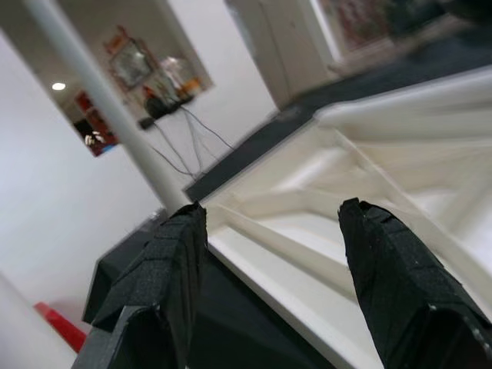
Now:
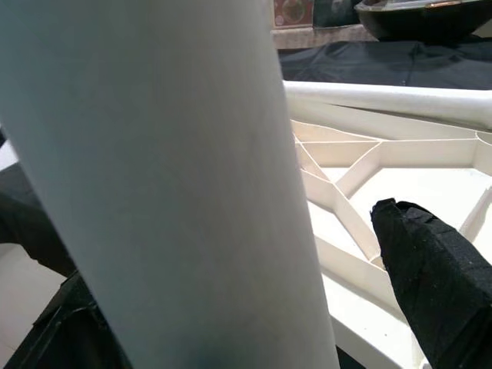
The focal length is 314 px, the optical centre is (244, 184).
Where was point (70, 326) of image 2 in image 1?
on the gripper
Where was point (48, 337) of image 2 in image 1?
on the gripper
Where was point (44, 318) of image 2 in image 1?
on the gripper
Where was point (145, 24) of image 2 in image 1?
out of view
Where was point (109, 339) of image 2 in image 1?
on the gripper
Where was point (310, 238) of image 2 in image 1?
moved
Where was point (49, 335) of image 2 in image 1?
on the gripper
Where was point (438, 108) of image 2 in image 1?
out of view
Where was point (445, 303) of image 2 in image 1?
on the gripper
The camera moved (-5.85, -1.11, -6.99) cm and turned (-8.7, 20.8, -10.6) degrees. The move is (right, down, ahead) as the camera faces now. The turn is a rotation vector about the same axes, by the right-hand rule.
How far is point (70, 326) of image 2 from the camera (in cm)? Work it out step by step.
Same point in image 1: it moves with the camera, so can't triangulate
Depth by eye ≈ 6.4 cm
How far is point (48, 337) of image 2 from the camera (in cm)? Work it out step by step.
Same point in image 1: it moves with the camera, so can't triangulate
Depth by eye ≈ 6.2 cm
